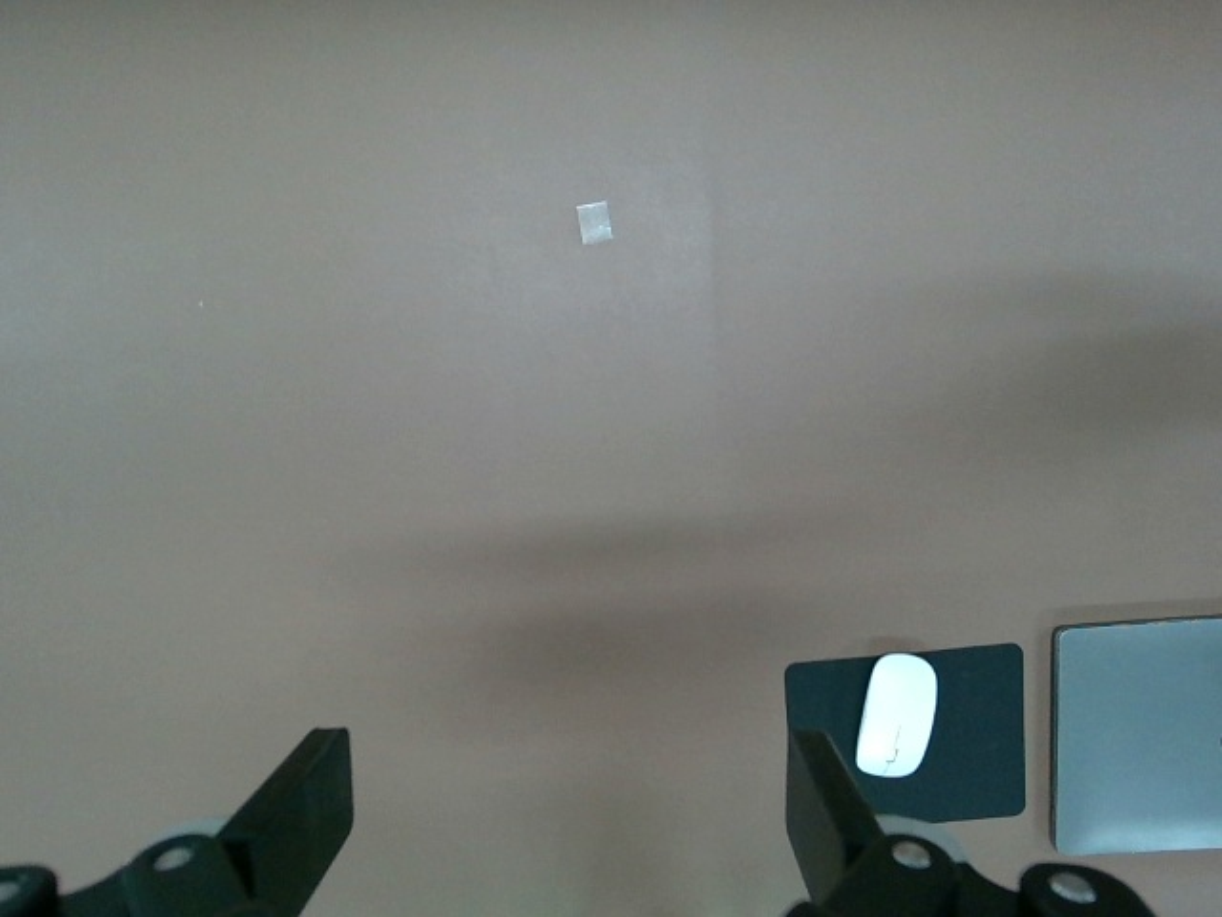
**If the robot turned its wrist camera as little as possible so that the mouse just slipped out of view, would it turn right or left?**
left

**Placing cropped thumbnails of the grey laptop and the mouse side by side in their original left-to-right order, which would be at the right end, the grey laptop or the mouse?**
the grey laptop

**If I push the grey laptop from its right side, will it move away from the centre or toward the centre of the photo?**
toward the centre

